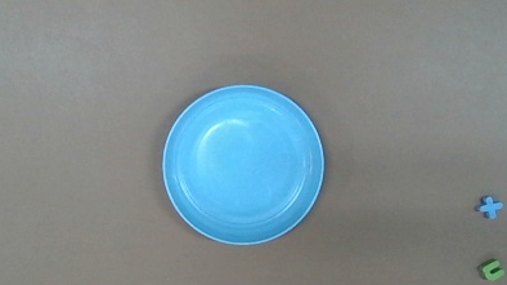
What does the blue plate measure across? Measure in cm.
19.8 cm
